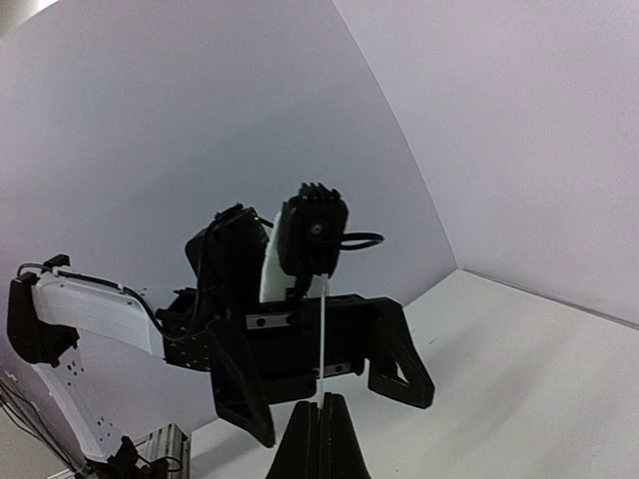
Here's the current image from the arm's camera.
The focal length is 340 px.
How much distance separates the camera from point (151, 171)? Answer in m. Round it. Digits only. 0.58
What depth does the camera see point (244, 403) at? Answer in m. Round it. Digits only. 0.18
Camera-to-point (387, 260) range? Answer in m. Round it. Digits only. 0.74
